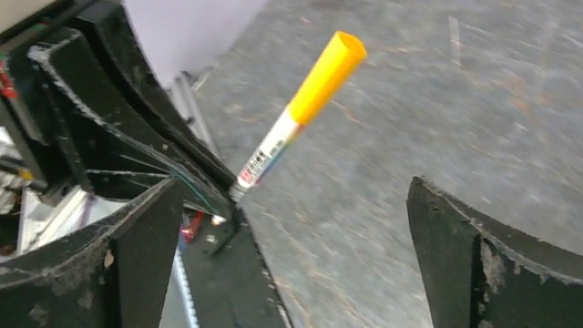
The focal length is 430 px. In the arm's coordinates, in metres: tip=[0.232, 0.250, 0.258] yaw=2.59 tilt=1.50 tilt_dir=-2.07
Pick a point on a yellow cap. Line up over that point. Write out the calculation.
Yellow cap: pixel (343, 52)
Going straight down, the gripper lands at: (508, 308)
Offset right in the image ≈ 0.032 m, ignoring height (the point only appears left of the landing spot because of the viewpoint)
Offset up in the image ≈ 0.035 m
Image right, in the arm's axes = (cos(yaw), sin(yaw)) = (cos(2.59), sin(2.59)) = (-0.852, 0.524)
Image up, in the arm's axes = (-sin(yaw), cos(yaw)) = (-0.524, -0.852)
Move = offset right × image right + offset up × image up = 0.032 × (-0.852, 0.524) + 0.035 × (-0.524, -0.852) = (-0.046, -0.013) m
Goal = tip + move = (0.232, 0.250) + (-0.046, -0.013) = (0.186, 0.237) m
Distance to move = √((-0.046)² + (-0.013)²) = 0.048 m
Already lined up (within 0.02 m)? 0.048 ≥ 0.02, so no
